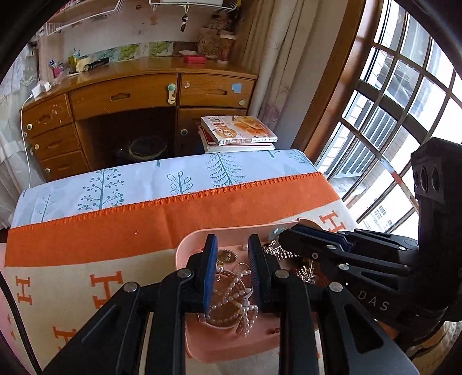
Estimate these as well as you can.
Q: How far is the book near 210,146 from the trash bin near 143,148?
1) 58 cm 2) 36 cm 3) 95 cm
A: 1)
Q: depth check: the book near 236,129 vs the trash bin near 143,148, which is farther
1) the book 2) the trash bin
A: 2)
